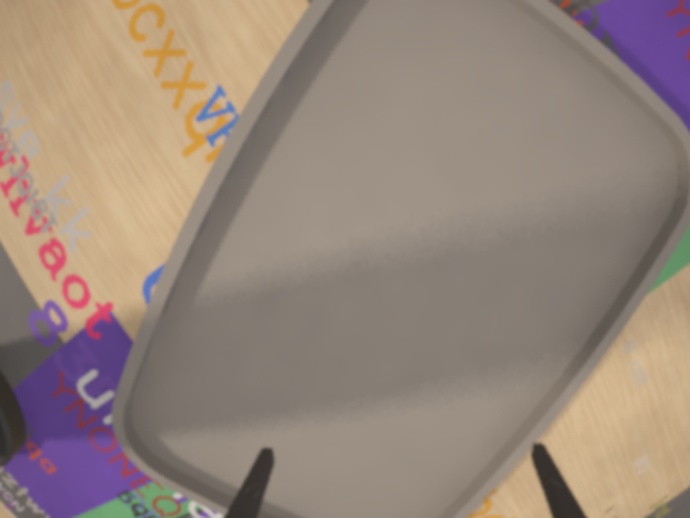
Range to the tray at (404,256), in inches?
7.7 inches
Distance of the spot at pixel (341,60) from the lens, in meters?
0.175 meters
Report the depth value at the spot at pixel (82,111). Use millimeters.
186 millimeters
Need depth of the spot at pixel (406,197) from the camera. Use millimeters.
189 millimeters
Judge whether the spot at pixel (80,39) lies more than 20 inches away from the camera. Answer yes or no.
no
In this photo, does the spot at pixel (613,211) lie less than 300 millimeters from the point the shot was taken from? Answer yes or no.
yes
